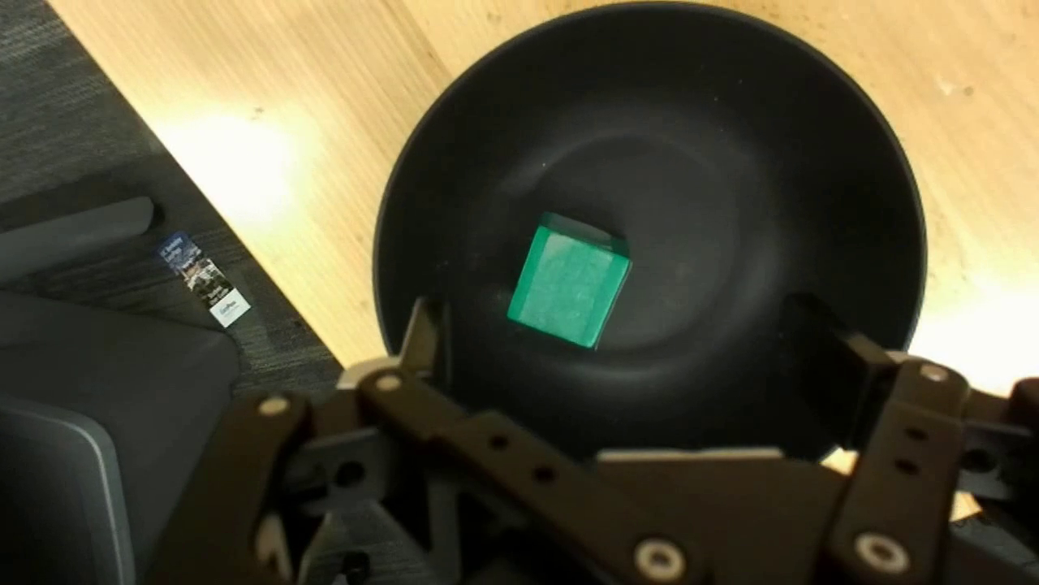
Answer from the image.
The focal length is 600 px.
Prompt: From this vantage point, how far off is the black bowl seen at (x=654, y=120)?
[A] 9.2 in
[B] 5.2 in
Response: A

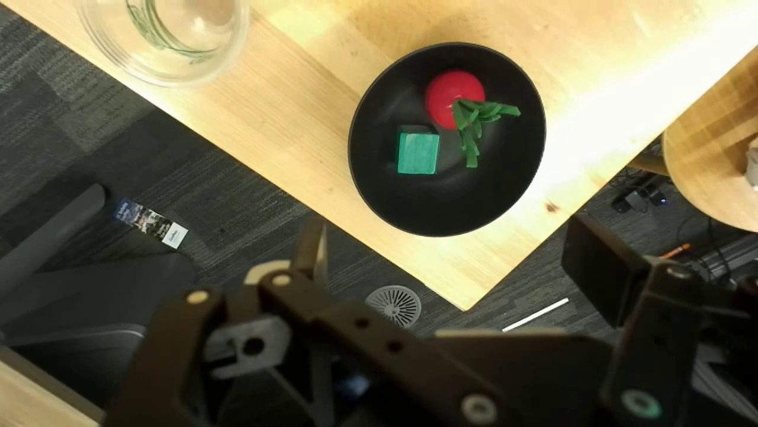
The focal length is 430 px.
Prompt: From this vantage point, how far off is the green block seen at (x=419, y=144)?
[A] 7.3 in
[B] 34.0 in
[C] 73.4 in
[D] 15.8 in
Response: D

